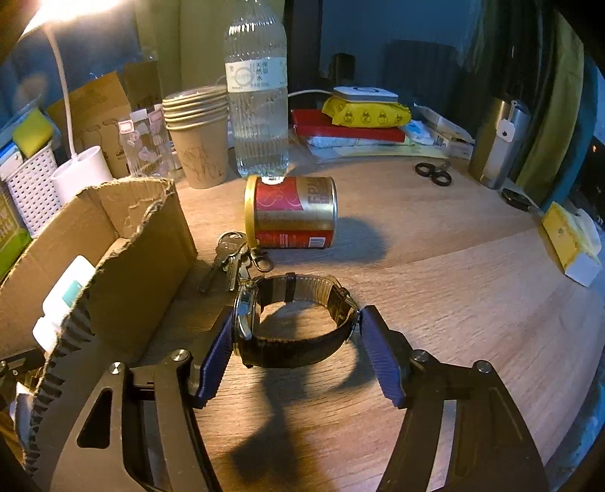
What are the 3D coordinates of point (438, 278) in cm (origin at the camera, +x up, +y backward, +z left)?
(-2.5, -16.6, -11.4)

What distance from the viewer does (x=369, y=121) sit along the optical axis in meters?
0.306

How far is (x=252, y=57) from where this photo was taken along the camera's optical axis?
0.157 metres

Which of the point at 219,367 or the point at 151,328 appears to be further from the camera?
the point at 151,328

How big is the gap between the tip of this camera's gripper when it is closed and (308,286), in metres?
0.022

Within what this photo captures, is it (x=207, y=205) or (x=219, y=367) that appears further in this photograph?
(x=207, y=205)

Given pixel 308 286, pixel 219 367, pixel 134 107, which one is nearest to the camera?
pixel 219 367

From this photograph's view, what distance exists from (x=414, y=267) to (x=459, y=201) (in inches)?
6.09

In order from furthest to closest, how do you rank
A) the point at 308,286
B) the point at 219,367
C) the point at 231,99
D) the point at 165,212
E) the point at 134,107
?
1. the point at 134,107
2. the point at 231,99
3. the point at 308,286
4. the point at 165,212
5. the point at 219,367

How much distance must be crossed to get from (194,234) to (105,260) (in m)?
0.122

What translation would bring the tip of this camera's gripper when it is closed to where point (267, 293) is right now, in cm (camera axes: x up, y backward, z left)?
(0.8, -1.3, 2.0)

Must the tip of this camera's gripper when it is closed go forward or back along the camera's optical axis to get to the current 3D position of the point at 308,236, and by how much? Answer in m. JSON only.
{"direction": "forward", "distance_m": 0.030}

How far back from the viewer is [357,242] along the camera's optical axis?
193mm

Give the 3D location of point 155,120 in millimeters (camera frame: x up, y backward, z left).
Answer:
(140, -193, 159)

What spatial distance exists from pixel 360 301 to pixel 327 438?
9.3cm

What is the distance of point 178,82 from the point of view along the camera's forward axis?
0.953ft

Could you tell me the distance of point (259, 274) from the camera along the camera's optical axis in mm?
170

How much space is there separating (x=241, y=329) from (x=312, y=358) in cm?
3.6

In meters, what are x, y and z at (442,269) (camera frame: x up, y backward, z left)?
(-0.019, -0.172, -0.123)

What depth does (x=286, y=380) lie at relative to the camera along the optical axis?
0.116m

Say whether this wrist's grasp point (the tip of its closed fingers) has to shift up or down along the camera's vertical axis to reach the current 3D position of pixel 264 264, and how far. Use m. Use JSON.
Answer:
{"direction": "up", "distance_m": 0.023}

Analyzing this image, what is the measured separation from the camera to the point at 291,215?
150 mm

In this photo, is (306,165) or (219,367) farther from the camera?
(306,165)

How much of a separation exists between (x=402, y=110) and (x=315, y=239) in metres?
0.298

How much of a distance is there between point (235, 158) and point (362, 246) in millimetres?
187

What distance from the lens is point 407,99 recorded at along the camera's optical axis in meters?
0.452

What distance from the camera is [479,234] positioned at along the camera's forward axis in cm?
20.3
